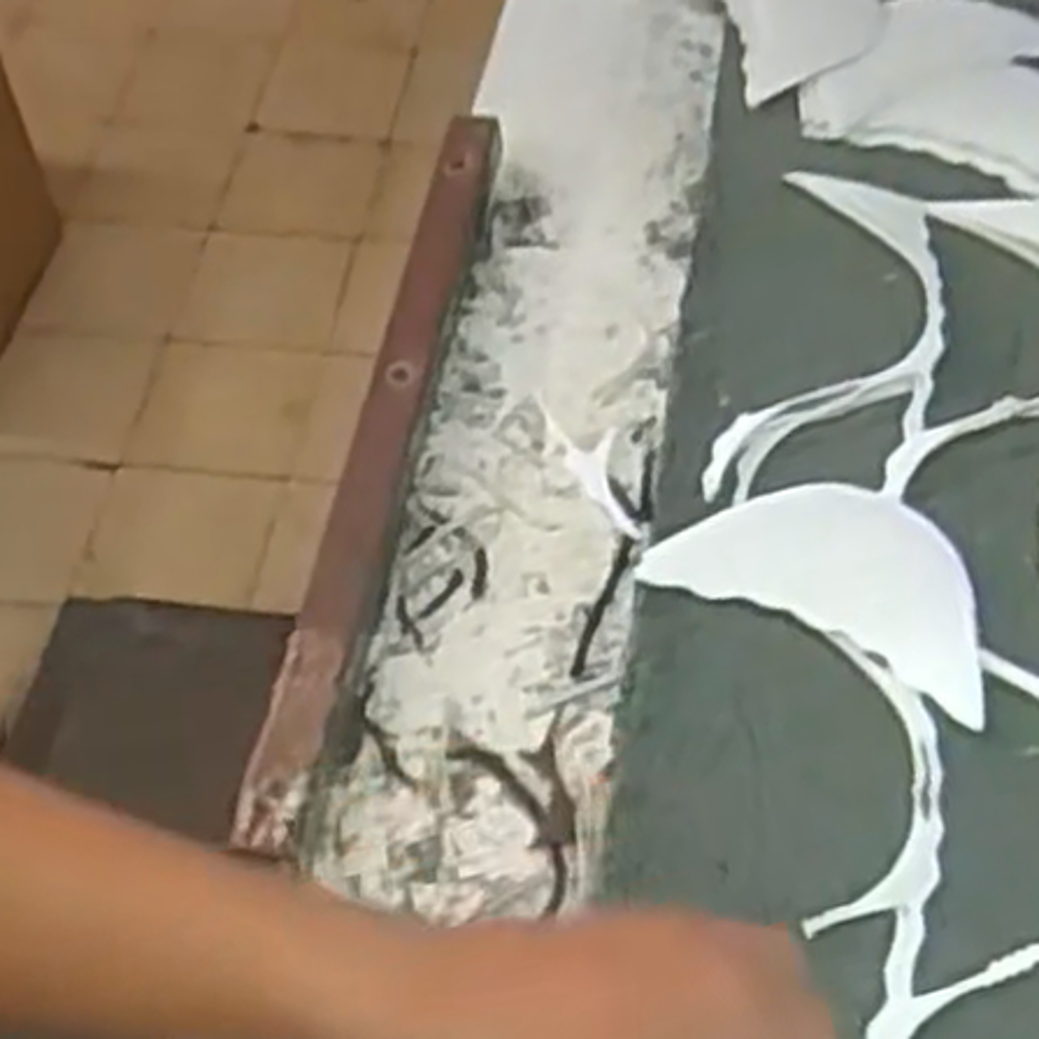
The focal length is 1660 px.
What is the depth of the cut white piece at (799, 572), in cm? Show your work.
Edge pixels: (642, 555), (985, 709)
True size ≈ 14.4 cm
Size in pixels = √((985 - 642)² + (709 - 555)²) = 376 px
Distance = focal length × true size / size in pixels = 1660 × 14.4 / 376 = 63.6 cm
